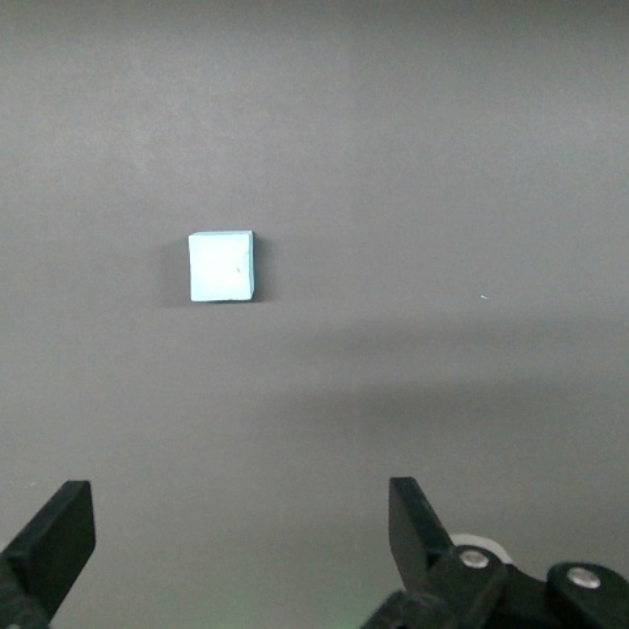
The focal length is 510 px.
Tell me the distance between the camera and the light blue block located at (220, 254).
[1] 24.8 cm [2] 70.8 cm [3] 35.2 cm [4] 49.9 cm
4

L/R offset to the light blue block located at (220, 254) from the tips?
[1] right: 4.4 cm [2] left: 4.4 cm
2

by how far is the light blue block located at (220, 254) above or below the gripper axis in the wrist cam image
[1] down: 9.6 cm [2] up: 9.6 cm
2

